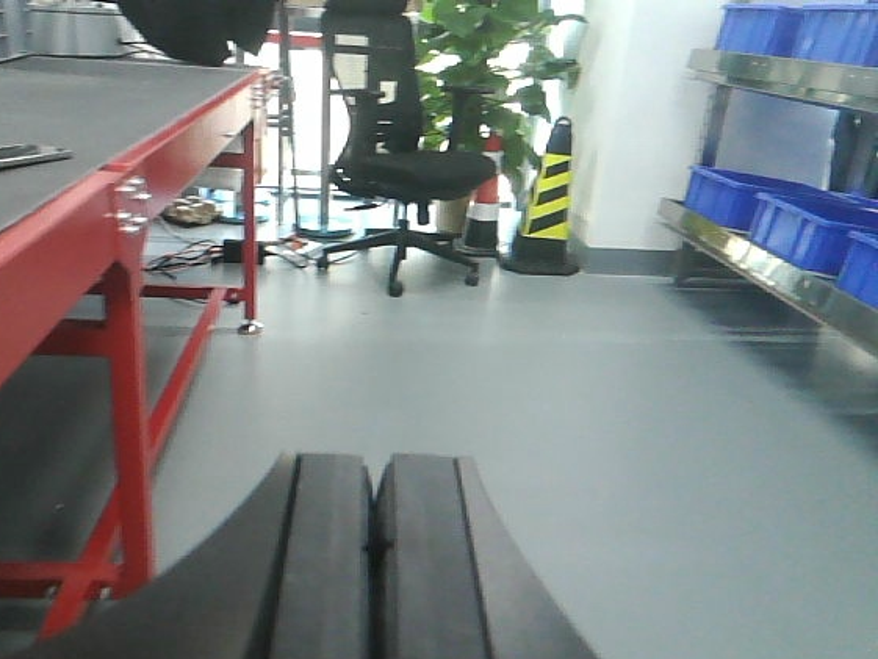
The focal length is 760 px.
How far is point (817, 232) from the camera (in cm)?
215.6
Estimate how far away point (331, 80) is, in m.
3.191
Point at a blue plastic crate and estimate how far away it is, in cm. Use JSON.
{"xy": [858, 274], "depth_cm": 198.9}
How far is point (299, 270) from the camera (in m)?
3.216
